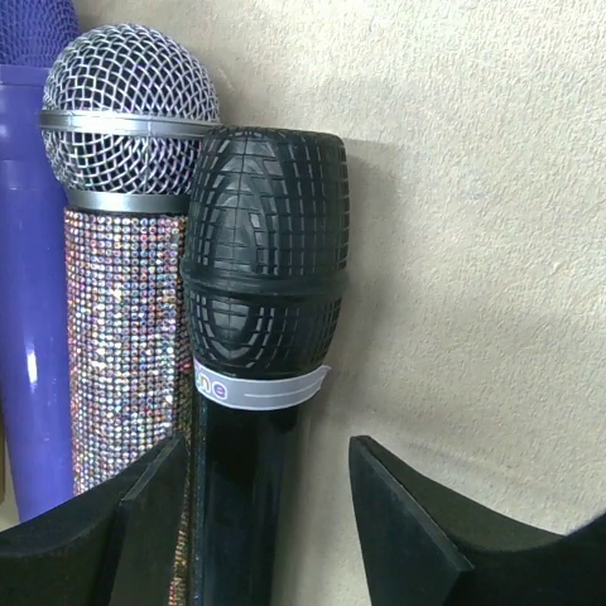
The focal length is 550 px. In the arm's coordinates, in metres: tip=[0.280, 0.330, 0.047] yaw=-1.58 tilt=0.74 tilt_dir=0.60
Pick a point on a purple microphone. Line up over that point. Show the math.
Purple microphone: at (3, 190)
Where the gripper would land: (268, 444)
Error right in the picture: about -0.083 m
Error up in the picture: about 0.068 m
Picture right, in the arm's axes = (cos(yaw), sin(yaw)) = (cos(-1.58), sin(-1.58)) = (-0.009, -1.000)
Picture up, in the arm's axes = (-sin(yaw), cos(yaw)) = (1.000, -0.009)
Move = error right * picture right + error up * picture up = -0.083 * (-0.009, -1.000) + 0.068 * (1.000, -0.009) = (0.069, 0.082) m
New position = tip + move = (0.280, 0.330) + (0.069, 0.082) = (0.349, 0.412) m
Distance to move = sqrt(0.069^2 + 0.082^2) = 0.107 m
Lined up already (within 0.02 m)? 0.107 >= 0.02, so no
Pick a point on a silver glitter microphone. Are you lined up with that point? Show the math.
Silver glitter microphone: at (123, 328)
Where the gripper would land: (268, 444)
Error right in the picture: about -0.041 m
Error up in the picture: about 0.030 m
Picture right, in the arm's axes = (cos(yaw), sin(yaw)) = (cos(-1.58), sin(-1.58)) = (-0.009, -1.000)
Picture up, in the arm's axes = (-sin(yaw), cos(yaw)) = (1.000, -0.009)
Move = error right * picture right + error up * picture up = -0.041 * (-0.009, -1.000) + 0.030 * (1.000, -0.009) = (0.030, 0.041) m
New position = tip + move = (0.280, 0.330) + (0.030, 0.041) = (0.310, 0.371) m
Distance to move = sqrt(0.030^2 + 0.041^2) = 0.051 m
Lined up (within 0.02 m)? 0.051 >= 0.02, so no
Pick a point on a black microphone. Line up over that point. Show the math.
Black microphone: at (267, 253)
Where the gripper would land: (268, 444)
Error right in the picture: about 0.005 m
Error up in the picture: about 0.051 m
Picture right, in the arm's axes = (cos(yaw), sin(yaw)) = (cos(-1.58), sin(-1.58)) = (-0.009, -1.000)
Picture up, in the arm's axes = (-sin(yaw), cos(yaw)) = (1.000, -0.009)
Move = error right * picture right + error up * picture up = 0.005 * (-0.009, -1.000) + 0.051 * (1.000, -0.009) = (0.051, -0.005) m
New position = tip + move = (0.280, 0.330) + (0.051, -0.005) = (0.331, 0.325) m
Distance to move = sqrt(0.051^2 + (-0.005)^2) = 0.051 m
Lined up already (within 0.02 m)? 0.051 >= 0.02, so no
